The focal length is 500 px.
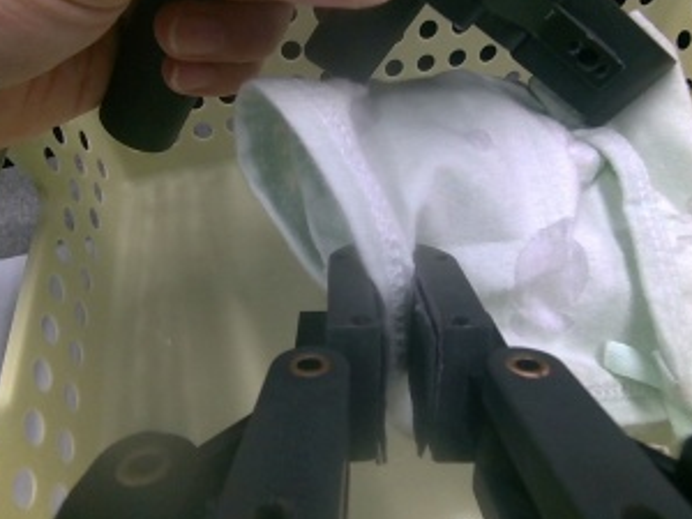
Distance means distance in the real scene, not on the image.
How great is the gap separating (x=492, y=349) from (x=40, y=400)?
0.122 metres

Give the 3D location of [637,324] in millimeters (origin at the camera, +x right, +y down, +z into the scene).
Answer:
(57, 13, 97)

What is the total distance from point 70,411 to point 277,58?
153 millimetres

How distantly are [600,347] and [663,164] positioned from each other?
47 millimetres

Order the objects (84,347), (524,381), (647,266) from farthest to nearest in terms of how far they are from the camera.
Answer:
1. (84,347)
2. (647,266)
3. (524,381)

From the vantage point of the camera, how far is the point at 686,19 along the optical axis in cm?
22.4

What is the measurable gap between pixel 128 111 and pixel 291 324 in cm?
8.9

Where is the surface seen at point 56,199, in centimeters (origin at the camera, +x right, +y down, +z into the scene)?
(-9.8, -2.0, 16.8)

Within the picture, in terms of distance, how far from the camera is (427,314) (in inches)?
3.16

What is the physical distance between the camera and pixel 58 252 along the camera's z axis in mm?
163

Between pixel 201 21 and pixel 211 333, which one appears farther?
pixel 211 333

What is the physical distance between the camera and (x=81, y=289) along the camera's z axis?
0.563 ft

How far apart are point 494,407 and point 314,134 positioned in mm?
57

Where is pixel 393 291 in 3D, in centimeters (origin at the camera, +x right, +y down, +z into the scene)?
(0.9, 0.6, 9.1)

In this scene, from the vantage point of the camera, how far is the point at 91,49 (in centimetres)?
12.6

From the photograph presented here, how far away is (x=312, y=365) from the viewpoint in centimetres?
7.1

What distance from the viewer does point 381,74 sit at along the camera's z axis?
22.5 centimetres

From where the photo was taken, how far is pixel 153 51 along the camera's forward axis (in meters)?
0.126

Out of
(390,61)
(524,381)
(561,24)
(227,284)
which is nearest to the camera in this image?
(524,381)

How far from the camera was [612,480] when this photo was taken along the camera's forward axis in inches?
1.95

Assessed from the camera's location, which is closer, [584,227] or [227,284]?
[584,227]

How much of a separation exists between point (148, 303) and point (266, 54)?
0.362 ft
